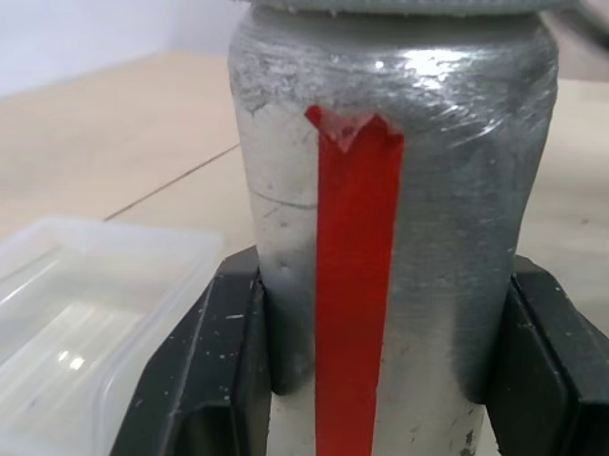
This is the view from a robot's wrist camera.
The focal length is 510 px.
Point [513, 242] sits 7.1 cm from the camera.
Point [444, 443] is at a depth of 8.4 cm.
The estimated depth of point [422, 324] from the camera is 6.8 cm.
The range from the camera to point [373, 217] is 6.2 cm.
